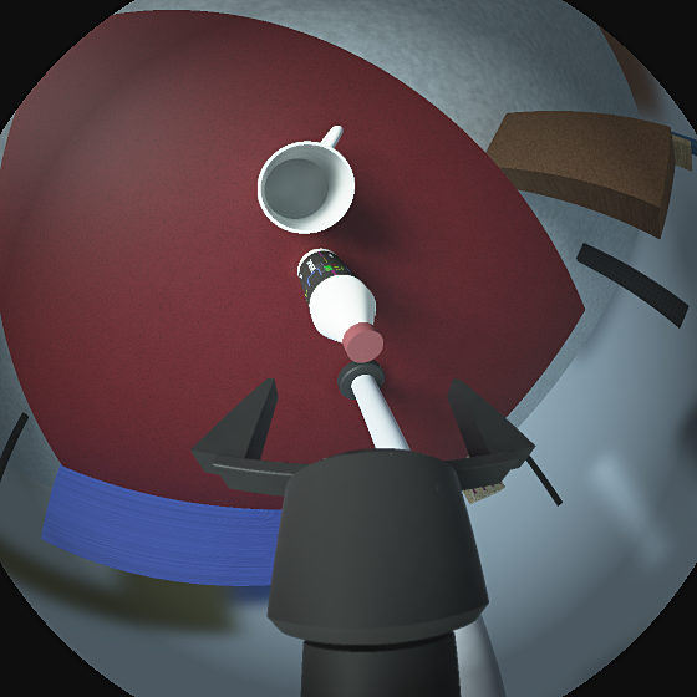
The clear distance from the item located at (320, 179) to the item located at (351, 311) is 4.4cm.
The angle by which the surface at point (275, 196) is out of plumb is 90 deg.
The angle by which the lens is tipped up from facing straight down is 39 deg.
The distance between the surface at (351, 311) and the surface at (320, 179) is 19.6cm.
